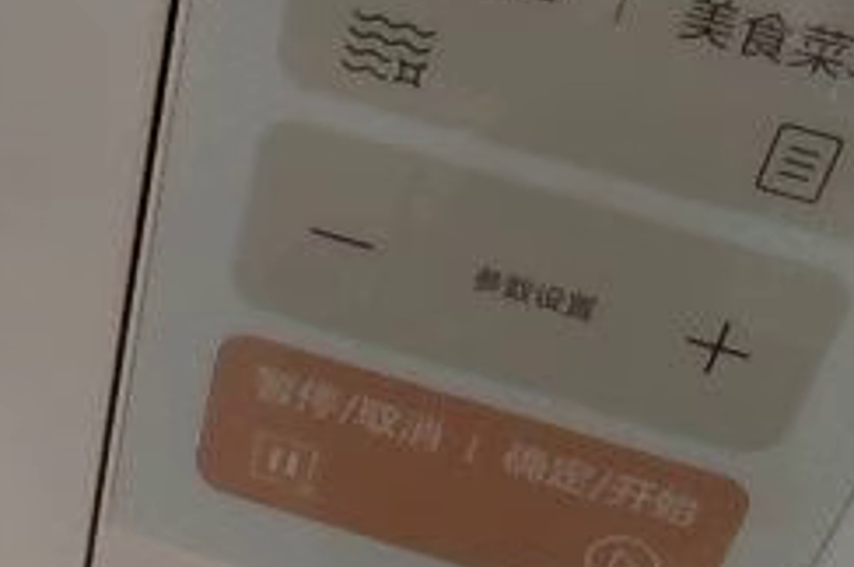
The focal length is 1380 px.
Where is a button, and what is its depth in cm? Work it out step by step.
Location: (390, 246)
Edge pixels: (250, 209), (815, 371)
Apparent span = √((815 − 250)² + (371 − 209)²) = 588 px
Actual span ≈ 5.8 cm
Depth = focal length × actual span ÷ apparent span = 1380 × 5.8 ÷ 588 = 13.6 cm
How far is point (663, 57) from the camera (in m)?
0.122
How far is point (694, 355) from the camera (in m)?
0.137
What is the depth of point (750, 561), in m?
0.149
